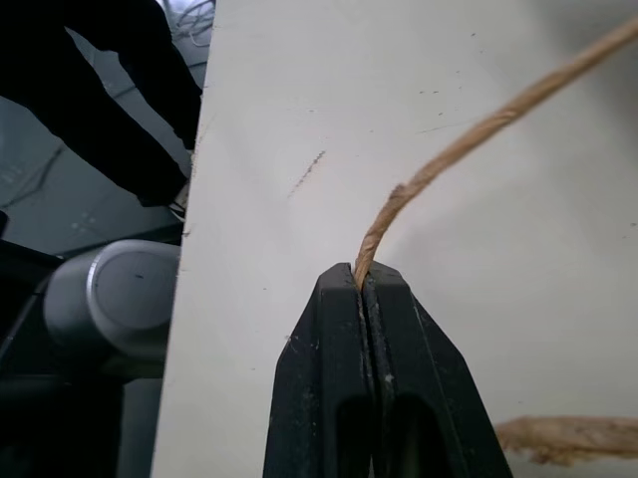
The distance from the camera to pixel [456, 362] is 0.06 meters.
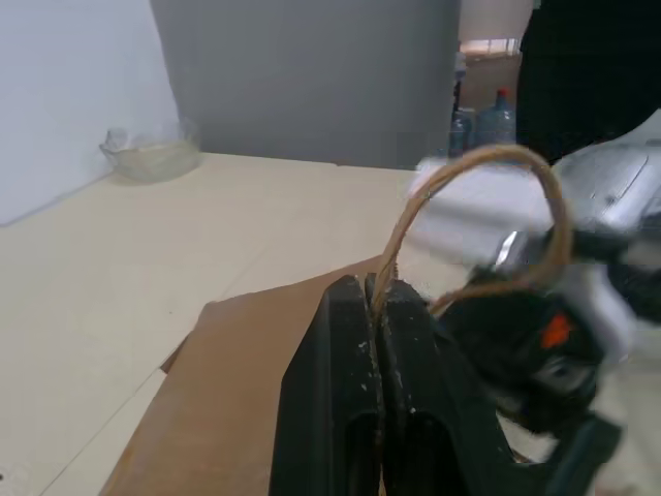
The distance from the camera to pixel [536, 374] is 0.14 meters.
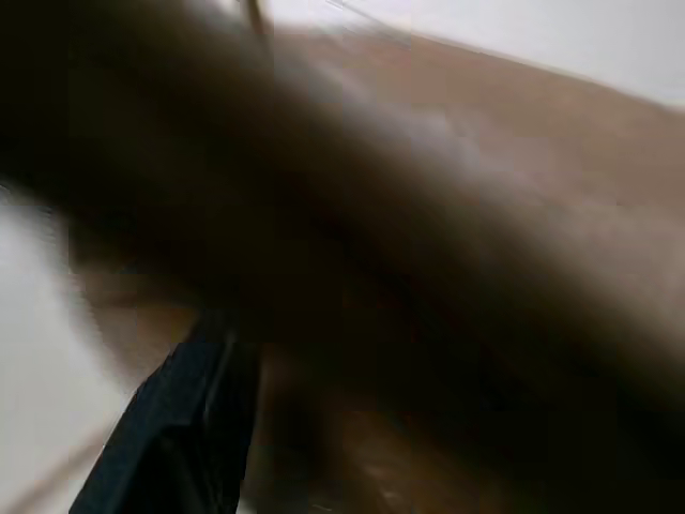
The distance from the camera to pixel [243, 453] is 0.07 meters.
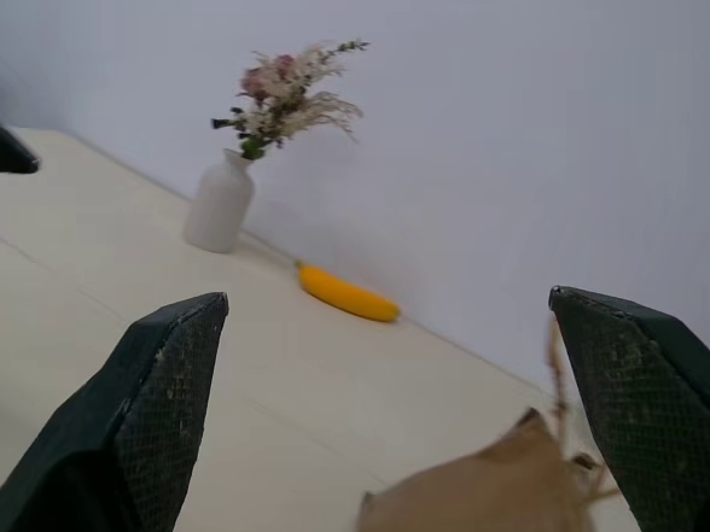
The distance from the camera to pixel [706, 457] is 0.06 meters.
